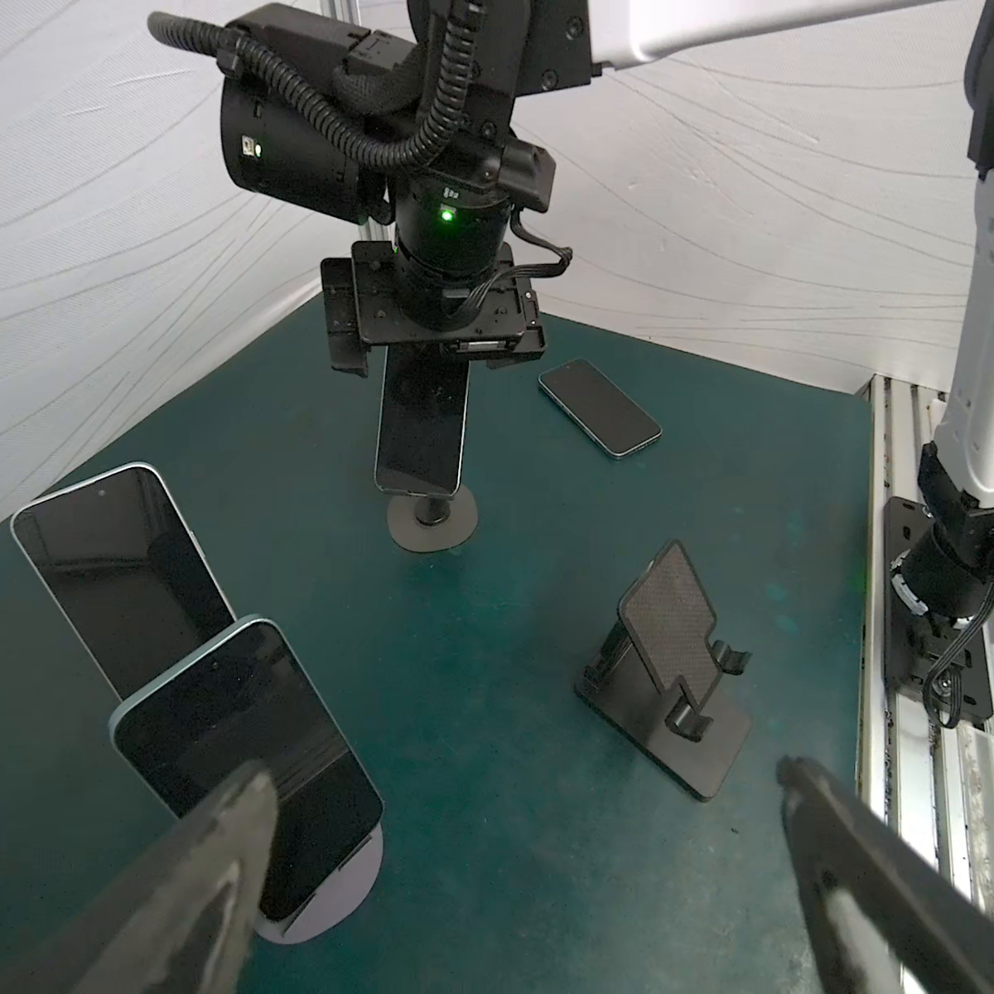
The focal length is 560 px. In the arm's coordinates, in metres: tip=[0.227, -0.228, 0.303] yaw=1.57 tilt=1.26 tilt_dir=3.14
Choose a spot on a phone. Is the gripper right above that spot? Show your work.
Phone: pixel (235, 706)
Spot straight below the gripper: (516, 987)
Error right in the image ≈ -0.125 m
Error up in the image ≈ 0.075 m
Image right, in the arm's axes = (cos(yaw), sin(yaw)) = (cos(1.57), sin(1.57)) = (0.001, 1.000)
Image up, in the arm's axes = (-sin(yaw), cos(yaw)) = (-1.000, 0.001)
Move = error right · image right + error up · image up = -0.125 · (0.001, 1.000) + 0.075 · (-1.000, 0.001) = (-0.075, -0.125) m
Target = tip + move = (0.227, -0.228) + (-0.075, -0.125) = (0.152, -0.353) m
Distance to move = √((-0.075)² + (-0.125)²) = 0.146 m
Lined up (within 0.02 m)? 0.146 ≥ 0.02, so no
